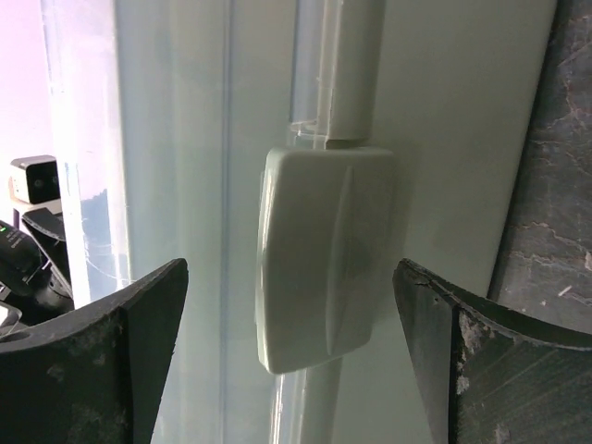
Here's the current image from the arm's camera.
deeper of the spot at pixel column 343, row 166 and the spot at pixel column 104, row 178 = the spot at pixel column 104, row 178
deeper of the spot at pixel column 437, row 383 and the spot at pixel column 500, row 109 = the spot at pixel column 500, row 109
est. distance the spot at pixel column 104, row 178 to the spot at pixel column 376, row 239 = 12.2 centimetres
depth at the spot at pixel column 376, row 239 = 15.4 centimetres
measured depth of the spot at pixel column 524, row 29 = 14.8 centimetres
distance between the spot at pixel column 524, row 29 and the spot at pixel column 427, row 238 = 9.5 centimetres
